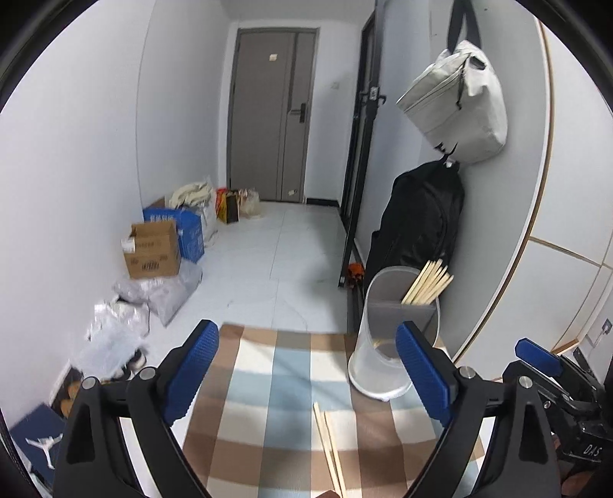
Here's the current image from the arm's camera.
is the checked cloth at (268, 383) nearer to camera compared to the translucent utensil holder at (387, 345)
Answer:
no
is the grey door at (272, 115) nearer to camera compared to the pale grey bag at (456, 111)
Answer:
no
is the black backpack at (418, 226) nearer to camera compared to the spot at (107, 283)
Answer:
yes
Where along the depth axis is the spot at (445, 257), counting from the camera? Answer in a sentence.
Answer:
In camera coordinates, the spot at (445, 257) has a depth of 48.8cm.
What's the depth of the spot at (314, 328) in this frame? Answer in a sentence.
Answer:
The range from the camera to the spot at (314, 328) is 101.1cm.
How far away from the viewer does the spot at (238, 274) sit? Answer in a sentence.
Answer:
The distance from the camera to the spot at (238, 274) is 130.0cm.
